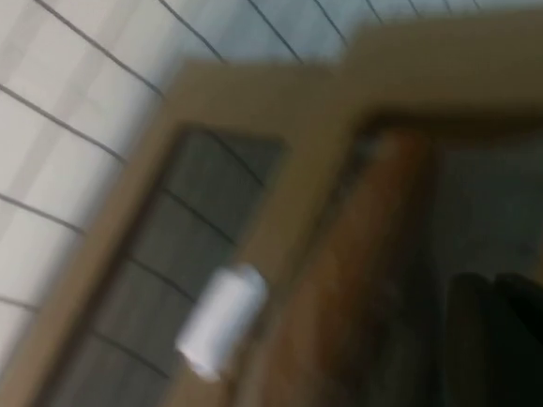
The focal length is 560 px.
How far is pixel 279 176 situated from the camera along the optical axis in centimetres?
27.2

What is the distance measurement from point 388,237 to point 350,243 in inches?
0.63

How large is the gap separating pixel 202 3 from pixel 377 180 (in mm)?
213

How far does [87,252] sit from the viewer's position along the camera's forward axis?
31.5 cm

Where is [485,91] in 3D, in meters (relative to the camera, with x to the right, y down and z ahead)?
(0.084, -0.044, 0.224)

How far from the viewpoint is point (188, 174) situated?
1.023 feet

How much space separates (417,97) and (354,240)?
0.218 feet

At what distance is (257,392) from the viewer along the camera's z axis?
0.223 metres

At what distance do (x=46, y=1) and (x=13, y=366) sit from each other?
192 millimetres

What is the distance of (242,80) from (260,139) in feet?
0.158

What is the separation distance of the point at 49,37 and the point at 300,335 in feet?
0.683

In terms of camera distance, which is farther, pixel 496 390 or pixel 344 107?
pixel 344 107

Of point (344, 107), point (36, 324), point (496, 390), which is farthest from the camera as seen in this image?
point (36, 324)

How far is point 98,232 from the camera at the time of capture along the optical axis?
320 mm

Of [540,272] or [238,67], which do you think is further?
[238,67]

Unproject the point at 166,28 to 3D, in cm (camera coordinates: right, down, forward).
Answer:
(-6.7, -11.2, 36.7)

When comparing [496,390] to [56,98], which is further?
[56,98]

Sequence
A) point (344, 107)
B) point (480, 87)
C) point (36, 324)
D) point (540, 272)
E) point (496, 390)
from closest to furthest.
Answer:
point (496, 390) → point (540, 272) → point (480, 87) → point (344, 107) → point (36, 324)

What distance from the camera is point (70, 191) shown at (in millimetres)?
326

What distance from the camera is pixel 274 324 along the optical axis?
233mm

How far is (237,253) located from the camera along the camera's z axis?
264mm

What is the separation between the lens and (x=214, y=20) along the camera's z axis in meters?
0.400

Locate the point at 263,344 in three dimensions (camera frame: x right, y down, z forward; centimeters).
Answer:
(-0.3, 5.8, 23.2)
